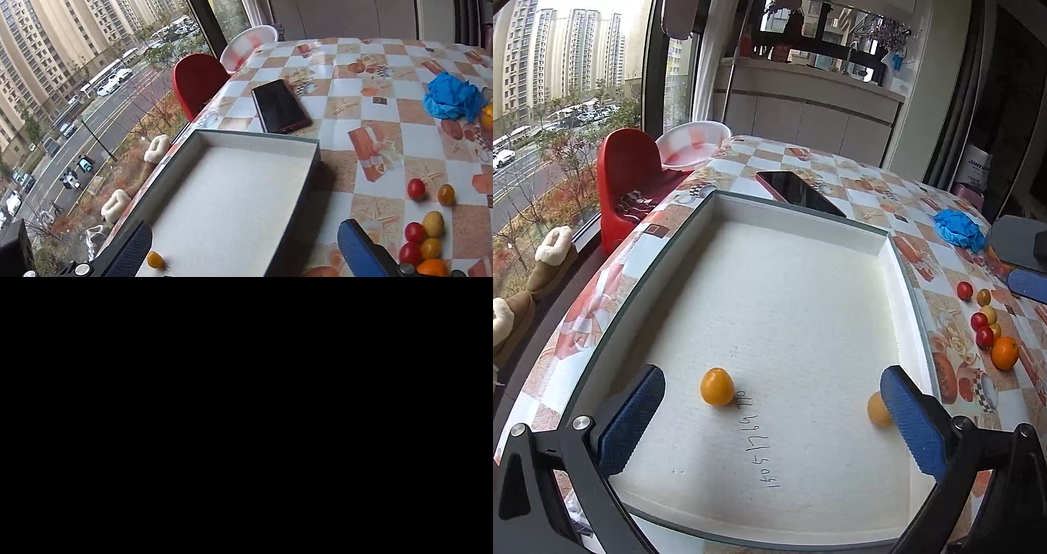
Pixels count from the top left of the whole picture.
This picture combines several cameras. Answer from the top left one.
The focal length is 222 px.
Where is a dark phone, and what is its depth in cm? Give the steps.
Location: (280, 106)
Edge pixels: (257, 115), (298, 101)
Apparent size = √((298 − 257)² + (115 − 101)²) = 43 px
Actual size ≈ 7.6 cm
Distance = focal length × actual size / apparent size = 222 × 7.6 / 43 = 39.2 cm
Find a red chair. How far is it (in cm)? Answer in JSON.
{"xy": [197, 82], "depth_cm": 99.9}
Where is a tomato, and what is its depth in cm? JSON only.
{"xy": [156, 260], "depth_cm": 23.6}
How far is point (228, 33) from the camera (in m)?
1.47
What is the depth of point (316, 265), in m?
0.19
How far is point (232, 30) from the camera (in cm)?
151.8
